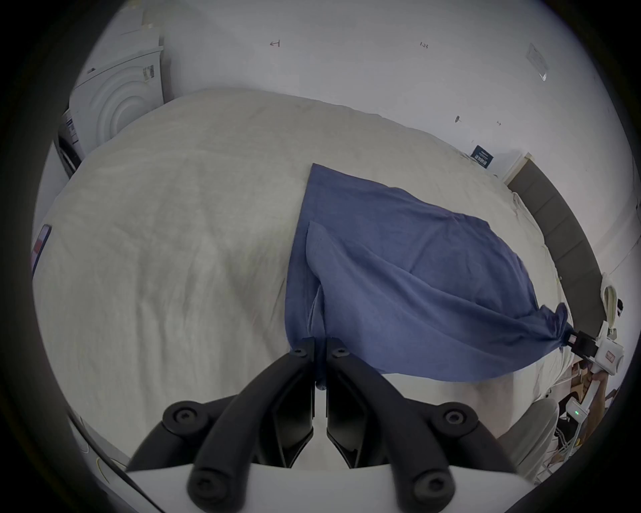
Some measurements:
Need depth of the surface at 286,112 from the camera. -> The depth is 18 inches.
Where along the depth axis is the surface at 348,183, counting from the camera? -> It's 12 inches away.
How far does the surface at 248,219 sit from the surface at 302,303? -> Approximately 5 inches.
Checking: how far is the surface at 186,134 from my camera right now? -> It's 12 inches away.
In this picture, how far from the camera is the surface at 248,219? -> 9 inches, roughly.
Let me know the depth of the surface at 469,311. -> It's 8 inches away.
